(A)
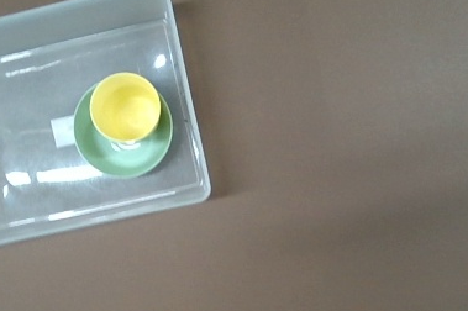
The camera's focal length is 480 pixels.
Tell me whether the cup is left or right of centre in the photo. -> left
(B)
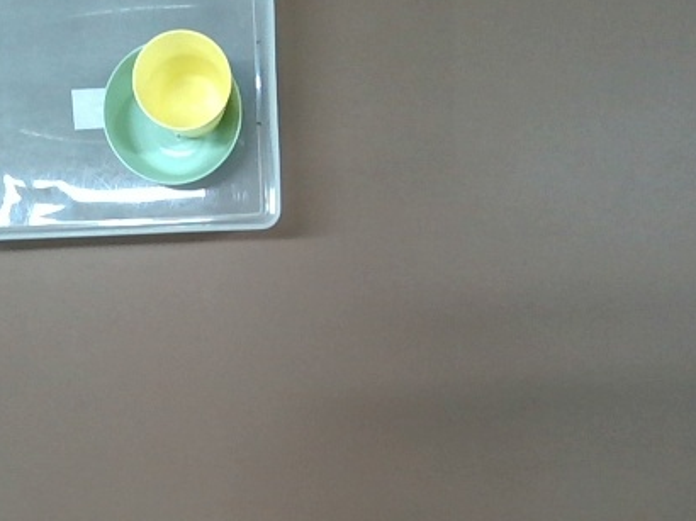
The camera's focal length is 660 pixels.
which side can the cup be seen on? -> left
